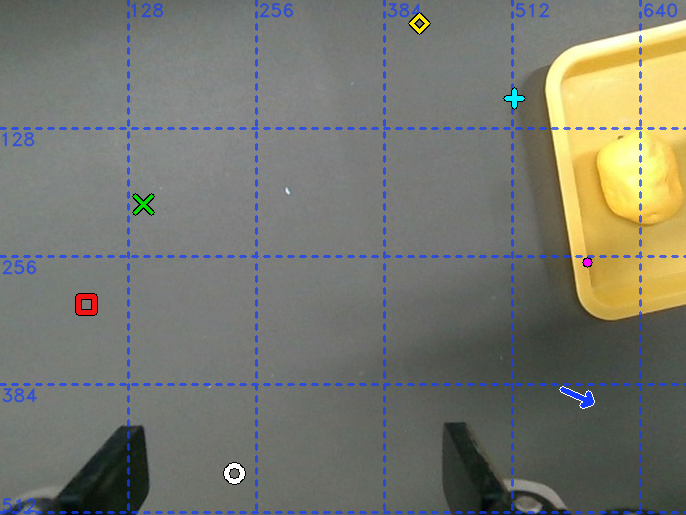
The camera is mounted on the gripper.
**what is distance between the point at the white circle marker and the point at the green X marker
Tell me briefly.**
About 30.5 centimeters, straight-line.

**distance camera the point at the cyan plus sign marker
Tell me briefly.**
Its depth is about 50.1 centimeters.

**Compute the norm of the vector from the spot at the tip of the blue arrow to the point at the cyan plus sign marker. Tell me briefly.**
About 33.1 centimeters apart.

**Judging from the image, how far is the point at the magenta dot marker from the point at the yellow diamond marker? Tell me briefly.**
approx 28.5 centimeters

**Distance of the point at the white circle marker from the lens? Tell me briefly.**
About 54.6 centimeters from the camera.

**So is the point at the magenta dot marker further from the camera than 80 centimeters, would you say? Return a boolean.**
false

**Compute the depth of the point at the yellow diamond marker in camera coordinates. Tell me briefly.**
Somewhere near 48.9 centimeters.

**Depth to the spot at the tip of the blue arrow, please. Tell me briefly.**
Estimated at 54.9 centimeters.

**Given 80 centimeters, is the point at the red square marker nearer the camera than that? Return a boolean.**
true

